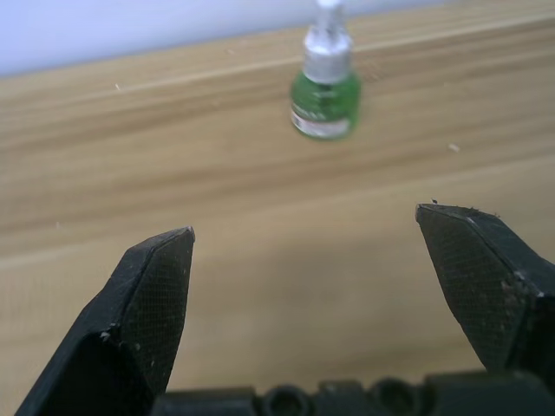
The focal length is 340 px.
| camera-to-spot at pixel 234,210 distance (cm) | 18.1 |
| foreground pick, the spot at pixel 375,185 vs the spot at pixel 134,271 | spot at pixel 134,271 |
| more distant of the spot at pixel 272,60 / the spot at pixel 140,152 | spot at pixel 272,60 |
| the spot at pixel 459,143 camera distance (cm) | 19.7 |
| the spot at pixel 86,112 z-depth (cm) | 24.3 |
| distance from the spot at pixel 134,271 to the spot at pixel 234,210 (cm) | 11.2 |
